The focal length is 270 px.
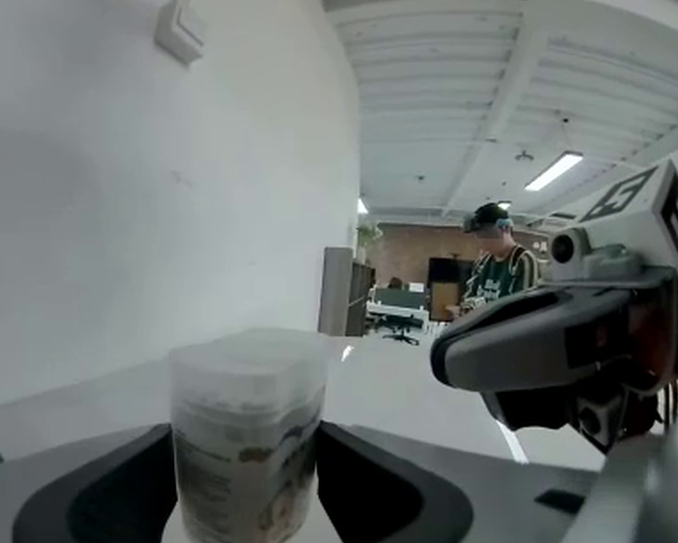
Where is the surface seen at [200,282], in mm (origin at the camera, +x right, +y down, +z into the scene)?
(-260, 18, 463)

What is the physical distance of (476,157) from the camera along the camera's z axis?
328.4cm

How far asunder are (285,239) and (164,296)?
1.662 ft

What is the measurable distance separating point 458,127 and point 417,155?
75.3cm

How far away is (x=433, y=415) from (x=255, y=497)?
35.8cm

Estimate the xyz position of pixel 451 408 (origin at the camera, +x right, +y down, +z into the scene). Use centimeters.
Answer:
(17.7, 19.7, 38.5)

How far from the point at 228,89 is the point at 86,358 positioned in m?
0.59

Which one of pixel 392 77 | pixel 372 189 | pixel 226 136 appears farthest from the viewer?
pixel 372 189

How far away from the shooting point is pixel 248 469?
0.06 meters

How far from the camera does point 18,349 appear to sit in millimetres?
147

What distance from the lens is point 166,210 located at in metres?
0.37

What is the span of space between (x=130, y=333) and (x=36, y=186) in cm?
24.5

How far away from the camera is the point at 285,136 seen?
799 millimetres

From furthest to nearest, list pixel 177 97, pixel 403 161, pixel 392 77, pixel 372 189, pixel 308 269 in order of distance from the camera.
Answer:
1. pixel 372 189
2. pixel 403 161
3. pixel 392 77
4. pixel 308 269
5. pixel 177 97

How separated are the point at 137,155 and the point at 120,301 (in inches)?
8.69

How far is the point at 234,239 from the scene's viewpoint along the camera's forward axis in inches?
22.32

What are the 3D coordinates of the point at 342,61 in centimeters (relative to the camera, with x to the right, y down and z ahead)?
(10.7, -134.9, 157.2)

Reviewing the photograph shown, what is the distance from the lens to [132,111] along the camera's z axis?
0.28 meters

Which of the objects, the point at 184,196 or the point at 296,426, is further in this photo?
the point at 184,196

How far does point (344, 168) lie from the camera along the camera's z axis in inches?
64.23

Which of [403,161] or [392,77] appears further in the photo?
[403,161]

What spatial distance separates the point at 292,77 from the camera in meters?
0.82
